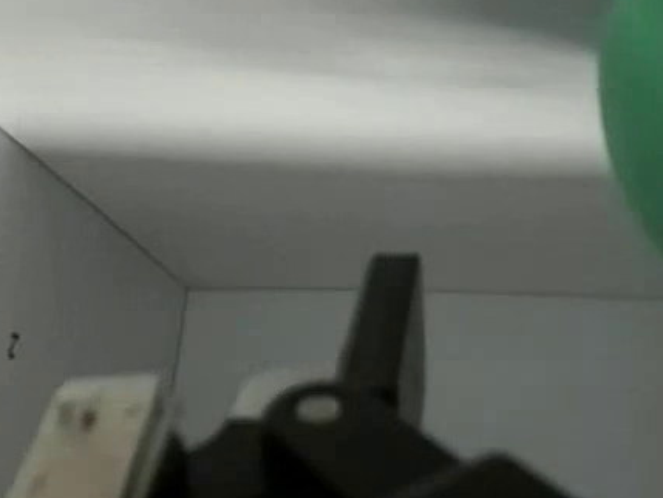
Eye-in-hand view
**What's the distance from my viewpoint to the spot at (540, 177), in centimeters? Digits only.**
26.0

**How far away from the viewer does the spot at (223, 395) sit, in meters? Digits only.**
0.380

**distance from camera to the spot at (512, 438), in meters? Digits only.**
0.346

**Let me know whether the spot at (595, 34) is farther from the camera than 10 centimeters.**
yes

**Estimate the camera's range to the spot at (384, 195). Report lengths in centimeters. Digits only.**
28.3

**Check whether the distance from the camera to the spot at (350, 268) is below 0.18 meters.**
no

